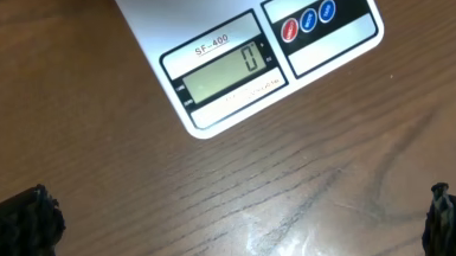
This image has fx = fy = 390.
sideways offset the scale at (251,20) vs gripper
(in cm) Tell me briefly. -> 0.4 centimetres to the right, approximately.
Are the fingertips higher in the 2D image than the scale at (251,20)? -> No.
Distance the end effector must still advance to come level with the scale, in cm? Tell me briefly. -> 16.8 centimetres in the pointing direction.
